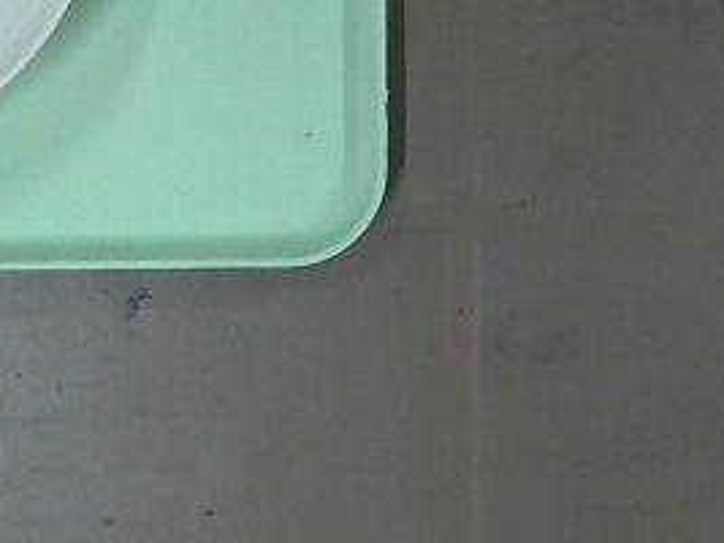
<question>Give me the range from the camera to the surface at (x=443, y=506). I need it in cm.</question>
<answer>47.3</answer>
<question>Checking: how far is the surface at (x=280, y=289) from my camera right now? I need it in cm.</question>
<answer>45.3</answer>
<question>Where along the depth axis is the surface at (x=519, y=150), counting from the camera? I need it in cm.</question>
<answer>44.5</answer>
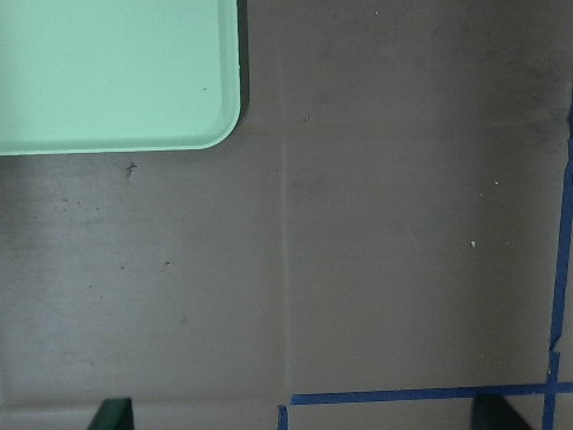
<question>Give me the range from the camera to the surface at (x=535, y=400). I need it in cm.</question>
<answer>50.4</answer>
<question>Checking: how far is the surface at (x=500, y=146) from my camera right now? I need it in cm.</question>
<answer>44.9</answer>
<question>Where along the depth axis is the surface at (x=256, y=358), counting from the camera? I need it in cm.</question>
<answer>47.6</answer>
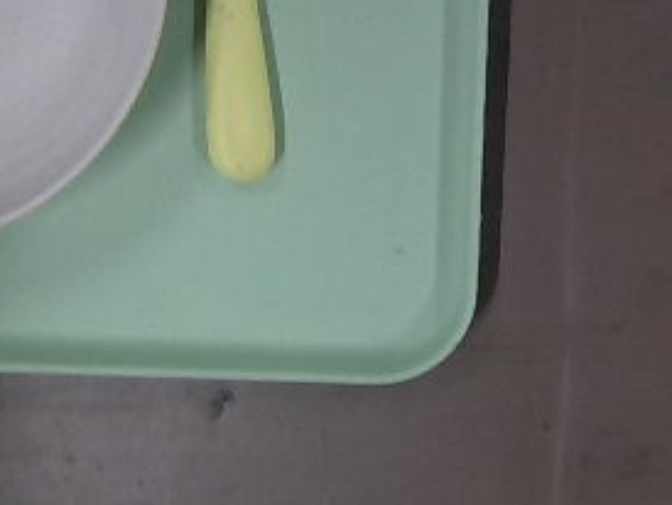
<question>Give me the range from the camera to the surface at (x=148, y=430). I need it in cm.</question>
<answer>42.3</answer>
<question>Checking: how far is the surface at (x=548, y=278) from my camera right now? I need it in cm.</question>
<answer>39.0</answer>
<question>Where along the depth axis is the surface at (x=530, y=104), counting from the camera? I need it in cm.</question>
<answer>37.6</answer>
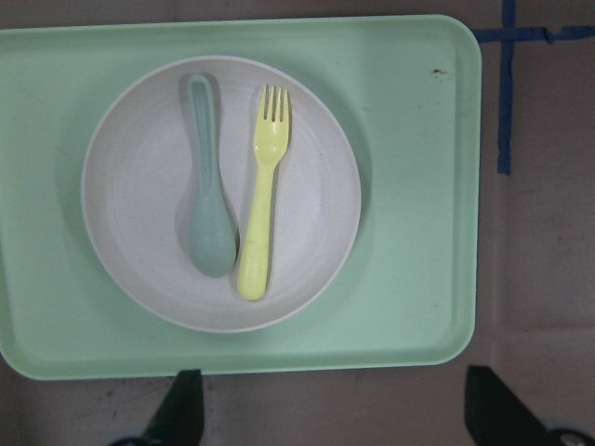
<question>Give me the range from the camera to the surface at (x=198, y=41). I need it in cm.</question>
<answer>31.6</answer>
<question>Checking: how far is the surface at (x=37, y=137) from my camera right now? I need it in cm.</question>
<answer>32.0</answer>
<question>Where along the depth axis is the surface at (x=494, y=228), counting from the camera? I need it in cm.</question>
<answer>34.4</answer>
